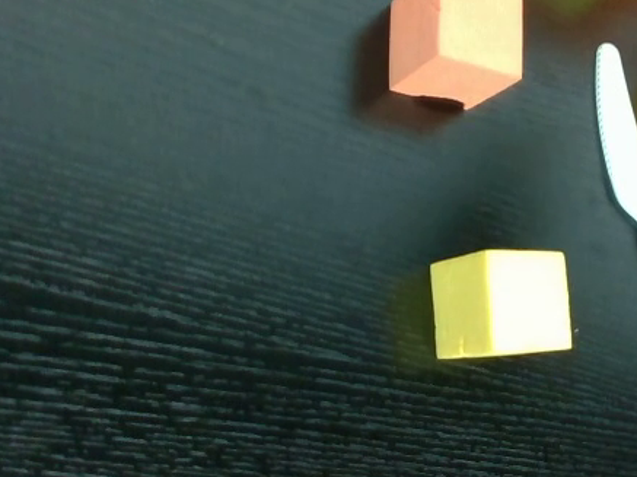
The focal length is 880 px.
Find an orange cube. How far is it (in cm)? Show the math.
Position in the image: (455, 37)
Opposite edges: (389, 35), (522, 35)
Size in the image = 522 - 389 = 133 px
Real size ≈ 5.2 cm
Depth = focal length × real size / size in the image = 880 × 5.2 / 133 = 34.4 cm
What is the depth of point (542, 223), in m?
0.38
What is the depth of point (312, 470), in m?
0.30
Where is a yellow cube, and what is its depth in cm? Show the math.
Position in the image: (500, 299)
Opposite edges: (434, 307), (568, 297)
Size in the image = √((568 - 434)² + (307 - 297)²) = 134 px
Real size ≈ 5.1 cm
Depth = focal length × real size / size in the image = 880 × 5.1 / 134 = 33.5 cm
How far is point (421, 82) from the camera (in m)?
0.34
